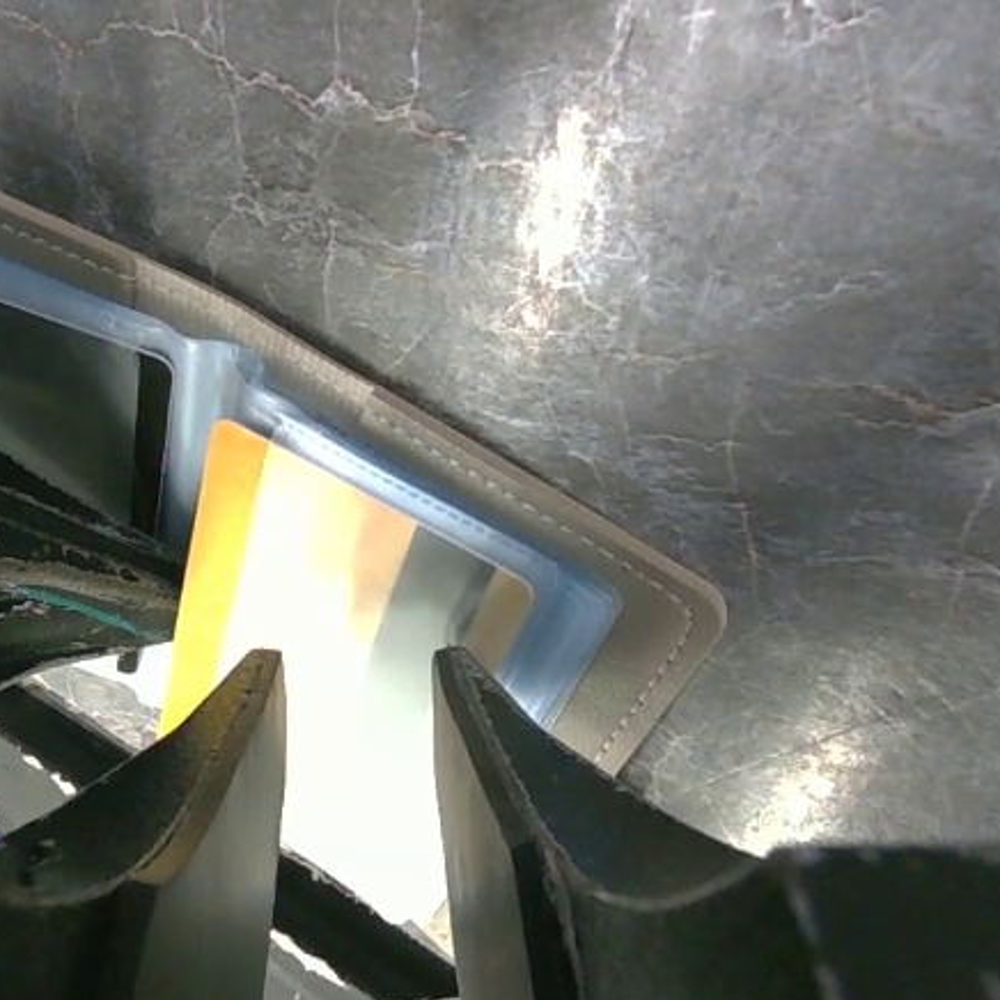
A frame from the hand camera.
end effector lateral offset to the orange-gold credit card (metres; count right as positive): -0.005
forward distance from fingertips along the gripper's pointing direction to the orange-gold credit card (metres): 0.016
